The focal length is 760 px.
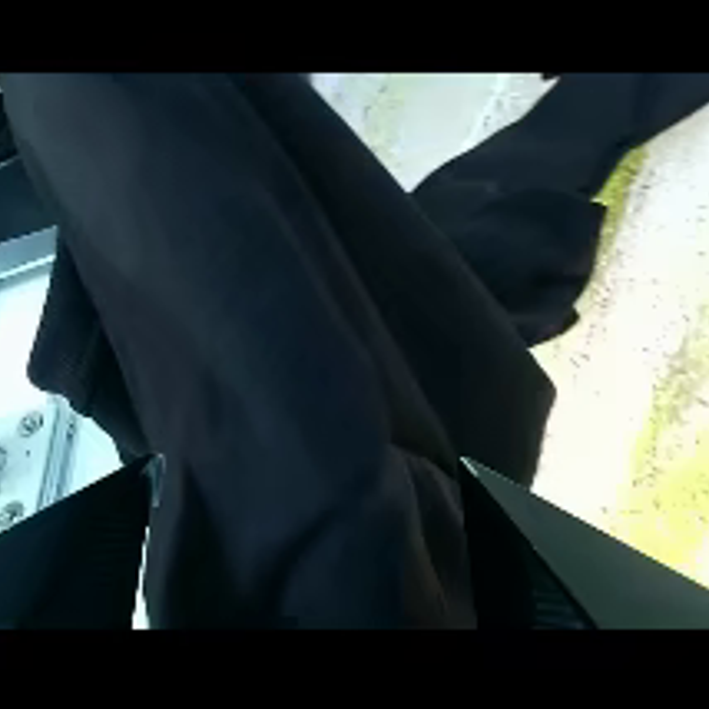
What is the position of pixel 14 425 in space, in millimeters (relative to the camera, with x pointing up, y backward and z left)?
(-55, -572, 263)

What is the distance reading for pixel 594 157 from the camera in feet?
1.71

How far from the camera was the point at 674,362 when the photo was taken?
0.41 m

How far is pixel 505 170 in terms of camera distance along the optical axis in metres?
0.53

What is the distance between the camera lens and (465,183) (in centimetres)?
51.6

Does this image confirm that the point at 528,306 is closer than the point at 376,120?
Yes

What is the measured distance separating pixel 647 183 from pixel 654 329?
11.5 cm

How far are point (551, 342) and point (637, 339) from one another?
0.04 meters

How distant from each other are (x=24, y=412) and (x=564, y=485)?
40.9 centimetres

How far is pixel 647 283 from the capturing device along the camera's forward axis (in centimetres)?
45.0

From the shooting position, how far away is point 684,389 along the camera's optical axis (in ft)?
1.32

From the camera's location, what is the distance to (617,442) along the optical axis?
1.302ft

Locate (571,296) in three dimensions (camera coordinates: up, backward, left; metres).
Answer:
(0.034, -0.459, -0.127)

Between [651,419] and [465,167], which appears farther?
[465,167]

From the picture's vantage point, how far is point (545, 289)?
45.7 centimetres

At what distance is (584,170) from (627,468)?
219mm

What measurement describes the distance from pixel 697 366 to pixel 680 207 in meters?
0.12

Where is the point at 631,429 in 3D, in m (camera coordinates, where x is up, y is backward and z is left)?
(-0.038, -0.399, -0.141)

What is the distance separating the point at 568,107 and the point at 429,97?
121 millimetres

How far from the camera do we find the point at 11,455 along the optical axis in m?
0.55

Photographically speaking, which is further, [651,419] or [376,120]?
[376,120]
